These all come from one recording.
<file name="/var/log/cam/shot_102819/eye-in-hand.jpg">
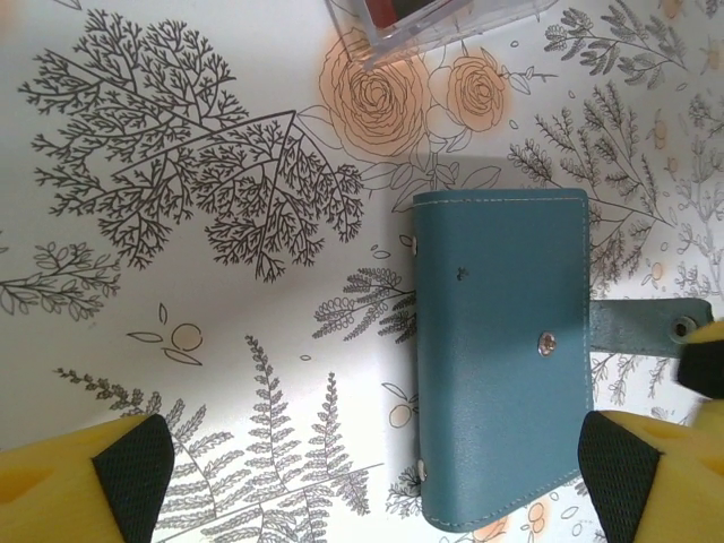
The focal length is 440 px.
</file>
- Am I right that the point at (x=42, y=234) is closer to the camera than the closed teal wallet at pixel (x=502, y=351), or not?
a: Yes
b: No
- a
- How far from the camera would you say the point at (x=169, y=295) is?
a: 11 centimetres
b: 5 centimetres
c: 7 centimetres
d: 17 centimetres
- a
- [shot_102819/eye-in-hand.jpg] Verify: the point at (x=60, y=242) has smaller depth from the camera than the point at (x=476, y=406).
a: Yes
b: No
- a
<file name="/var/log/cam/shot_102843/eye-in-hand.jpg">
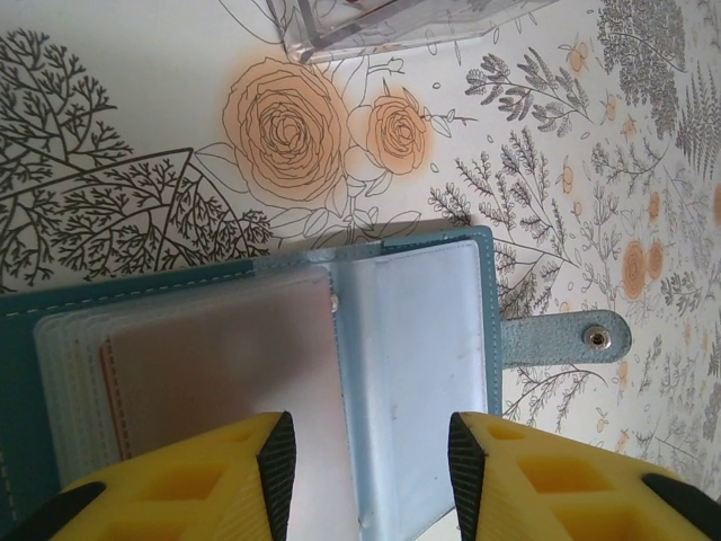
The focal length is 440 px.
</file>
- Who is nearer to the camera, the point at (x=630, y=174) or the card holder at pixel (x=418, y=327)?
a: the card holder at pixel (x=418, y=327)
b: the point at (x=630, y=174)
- a
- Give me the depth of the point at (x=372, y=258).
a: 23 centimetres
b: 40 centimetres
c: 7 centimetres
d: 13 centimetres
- d
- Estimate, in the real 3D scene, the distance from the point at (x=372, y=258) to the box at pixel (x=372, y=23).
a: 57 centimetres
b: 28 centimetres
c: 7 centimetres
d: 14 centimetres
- c
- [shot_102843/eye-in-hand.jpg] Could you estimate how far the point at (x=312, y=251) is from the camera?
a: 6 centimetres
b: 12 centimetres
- b
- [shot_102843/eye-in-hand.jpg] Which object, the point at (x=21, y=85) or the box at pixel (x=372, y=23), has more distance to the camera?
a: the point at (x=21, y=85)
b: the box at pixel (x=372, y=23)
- b
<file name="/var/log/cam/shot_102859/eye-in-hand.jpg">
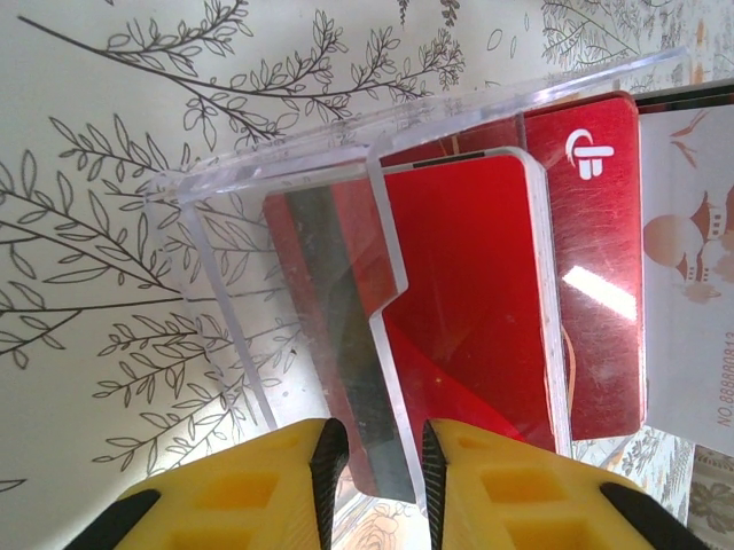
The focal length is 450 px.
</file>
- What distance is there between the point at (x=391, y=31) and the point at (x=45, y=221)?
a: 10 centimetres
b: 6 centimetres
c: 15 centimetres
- a
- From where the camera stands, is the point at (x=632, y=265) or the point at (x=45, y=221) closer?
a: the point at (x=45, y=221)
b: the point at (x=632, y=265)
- a
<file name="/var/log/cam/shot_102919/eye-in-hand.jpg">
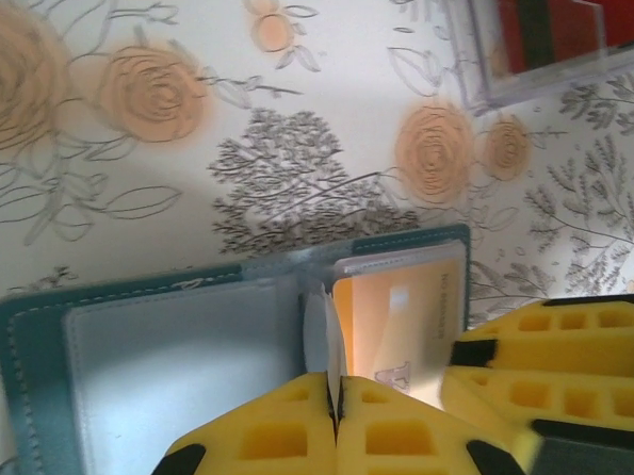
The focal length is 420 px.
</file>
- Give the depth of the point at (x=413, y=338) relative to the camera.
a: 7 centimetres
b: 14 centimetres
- b
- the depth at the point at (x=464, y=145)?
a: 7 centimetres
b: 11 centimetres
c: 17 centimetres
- c
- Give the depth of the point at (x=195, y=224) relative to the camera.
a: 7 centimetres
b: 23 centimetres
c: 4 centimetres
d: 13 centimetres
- d
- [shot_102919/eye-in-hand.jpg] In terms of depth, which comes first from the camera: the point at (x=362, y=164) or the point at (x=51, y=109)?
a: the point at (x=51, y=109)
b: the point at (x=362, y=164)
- a
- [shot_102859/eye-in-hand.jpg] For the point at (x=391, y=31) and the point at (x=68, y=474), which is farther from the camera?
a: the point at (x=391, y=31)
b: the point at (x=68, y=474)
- a
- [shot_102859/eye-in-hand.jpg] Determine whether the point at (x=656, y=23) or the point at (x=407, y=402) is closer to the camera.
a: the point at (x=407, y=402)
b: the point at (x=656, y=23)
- a
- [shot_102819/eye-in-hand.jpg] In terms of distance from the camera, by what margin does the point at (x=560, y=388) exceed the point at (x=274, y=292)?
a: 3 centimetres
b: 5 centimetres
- a
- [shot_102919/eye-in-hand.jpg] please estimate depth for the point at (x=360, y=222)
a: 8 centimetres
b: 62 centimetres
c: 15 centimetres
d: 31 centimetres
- c
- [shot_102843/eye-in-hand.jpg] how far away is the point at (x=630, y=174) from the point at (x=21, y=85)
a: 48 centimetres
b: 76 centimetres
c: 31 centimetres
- c
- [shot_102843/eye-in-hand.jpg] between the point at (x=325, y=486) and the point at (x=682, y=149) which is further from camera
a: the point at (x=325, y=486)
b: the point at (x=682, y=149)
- b
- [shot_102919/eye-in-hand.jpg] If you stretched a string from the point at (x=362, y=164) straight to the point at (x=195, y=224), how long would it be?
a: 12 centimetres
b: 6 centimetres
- b
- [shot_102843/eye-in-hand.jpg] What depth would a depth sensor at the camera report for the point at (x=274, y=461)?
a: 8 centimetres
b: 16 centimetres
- a
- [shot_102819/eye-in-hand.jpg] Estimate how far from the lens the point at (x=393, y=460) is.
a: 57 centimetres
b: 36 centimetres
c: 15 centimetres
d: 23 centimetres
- c
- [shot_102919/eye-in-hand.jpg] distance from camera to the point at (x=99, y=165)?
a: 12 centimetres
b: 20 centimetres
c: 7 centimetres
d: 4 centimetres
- a
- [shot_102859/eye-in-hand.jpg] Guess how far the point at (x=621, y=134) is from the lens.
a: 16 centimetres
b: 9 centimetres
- b
